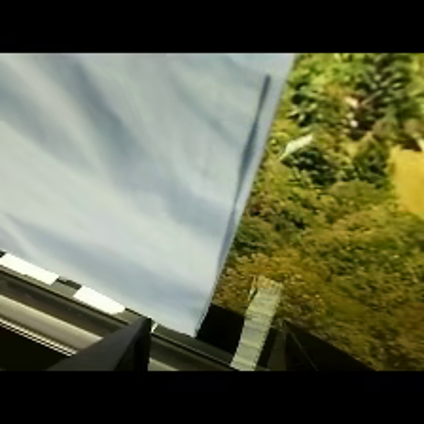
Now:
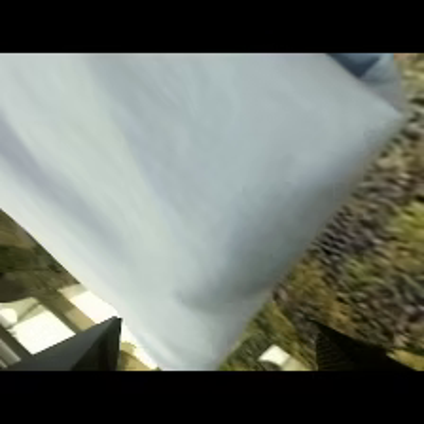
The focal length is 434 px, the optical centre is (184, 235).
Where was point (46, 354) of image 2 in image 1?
on the gripper
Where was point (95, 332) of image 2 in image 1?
on the gripper
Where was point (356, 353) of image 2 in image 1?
on the gripper
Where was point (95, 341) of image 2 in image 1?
on the gripper
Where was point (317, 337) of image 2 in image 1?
on the gripper
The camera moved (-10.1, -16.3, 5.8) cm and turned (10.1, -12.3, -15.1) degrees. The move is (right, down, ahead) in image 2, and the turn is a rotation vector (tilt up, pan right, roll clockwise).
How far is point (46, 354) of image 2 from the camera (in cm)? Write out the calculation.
In image 1: it moves with the camera, so can't triangulate
Depth by eye ≈ 12.3 cm
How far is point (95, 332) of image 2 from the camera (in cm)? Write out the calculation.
In image 1: it moves with the camera, so can't triangulate
Depth by eye ≈ 14.7 cm
